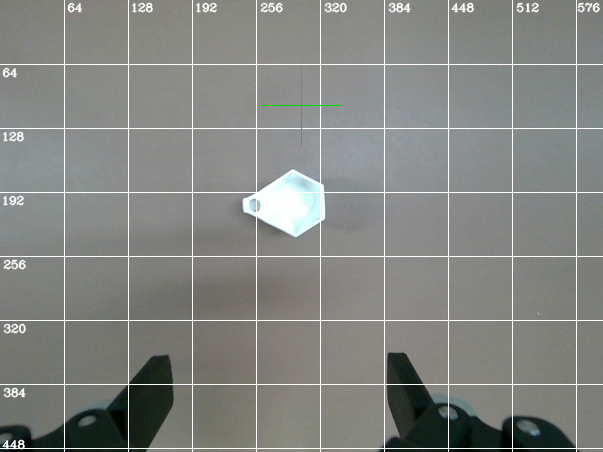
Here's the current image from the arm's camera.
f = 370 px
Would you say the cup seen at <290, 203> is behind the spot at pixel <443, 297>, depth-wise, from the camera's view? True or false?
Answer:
false
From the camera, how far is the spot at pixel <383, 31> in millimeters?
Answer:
~536 mm
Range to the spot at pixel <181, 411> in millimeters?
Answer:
~617 mm
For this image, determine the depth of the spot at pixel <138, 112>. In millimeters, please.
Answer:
~554 mm
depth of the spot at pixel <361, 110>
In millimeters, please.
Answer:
~551 mm
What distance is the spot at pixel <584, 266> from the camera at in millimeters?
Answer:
~580 mm
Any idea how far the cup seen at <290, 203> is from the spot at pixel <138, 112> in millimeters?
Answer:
~280 mm
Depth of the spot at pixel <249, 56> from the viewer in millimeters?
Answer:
~542 mm
